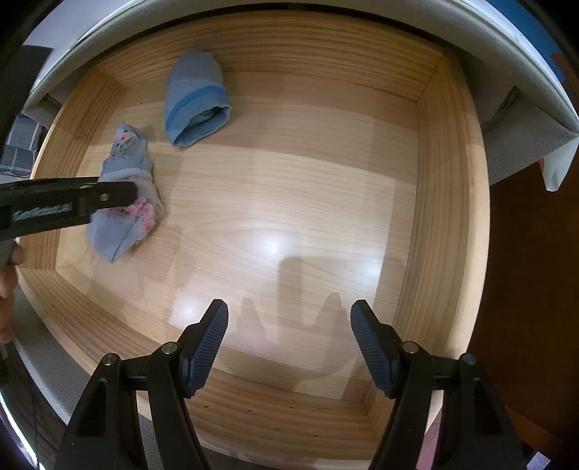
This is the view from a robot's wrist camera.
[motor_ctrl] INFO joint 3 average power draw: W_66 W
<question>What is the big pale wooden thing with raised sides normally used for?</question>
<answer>Storing clothes or other belongings</answer>
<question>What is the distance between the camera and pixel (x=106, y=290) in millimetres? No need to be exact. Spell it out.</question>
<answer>One hundred eighty millimetres.</answer>
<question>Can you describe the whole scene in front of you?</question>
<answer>I'm looking down into an open, light wooden drawer that is mostly empty. Two bluish fabric bundles lie towards its far left, one plain and one with a floral pattern. My two black fingers are in the foreground, and another black gripper reaches in from the left to the patterned bundle, with part of a person's hand at the edge.</answer>
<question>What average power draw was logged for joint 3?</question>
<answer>The logged average power draw for joint 3 was W_66 W.</answer>
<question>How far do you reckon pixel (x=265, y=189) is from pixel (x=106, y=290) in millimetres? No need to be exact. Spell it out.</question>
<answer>Two hundred four millimetres.</answer>
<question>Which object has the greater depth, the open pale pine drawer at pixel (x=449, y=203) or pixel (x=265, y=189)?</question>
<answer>Pixel (x=265, y=189).</answer>
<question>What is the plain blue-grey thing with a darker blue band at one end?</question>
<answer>A rolled-up fabric bundle, probably socks</answer>
